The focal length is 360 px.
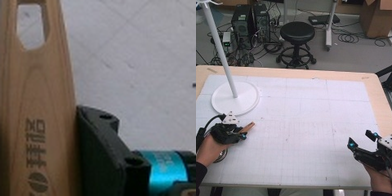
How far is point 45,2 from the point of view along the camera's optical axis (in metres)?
0.092

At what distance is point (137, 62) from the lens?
5.24 inches

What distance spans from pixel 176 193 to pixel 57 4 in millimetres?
53

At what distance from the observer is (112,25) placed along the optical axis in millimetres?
137

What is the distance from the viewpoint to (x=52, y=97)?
0.273 feet

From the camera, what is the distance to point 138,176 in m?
0.070

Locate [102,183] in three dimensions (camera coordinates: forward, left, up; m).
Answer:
(0.075, -0.001, -0.017)

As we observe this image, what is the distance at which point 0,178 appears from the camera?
3.03 inches

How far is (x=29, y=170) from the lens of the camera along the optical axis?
0.250ft

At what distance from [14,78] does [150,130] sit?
0.182 ft

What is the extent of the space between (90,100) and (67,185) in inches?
1.93

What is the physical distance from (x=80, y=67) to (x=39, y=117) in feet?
0.163

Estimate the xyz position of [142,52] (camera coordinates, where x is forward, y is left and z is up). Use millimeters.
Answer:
(135, -14, 16)

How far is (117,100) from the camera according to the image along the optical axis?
12.5 cm

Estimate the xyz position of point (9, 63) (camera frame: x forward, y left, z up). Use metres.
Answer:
(0.084, 0.021, 0.008)

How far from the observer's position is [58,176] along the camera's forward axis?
0.077 m
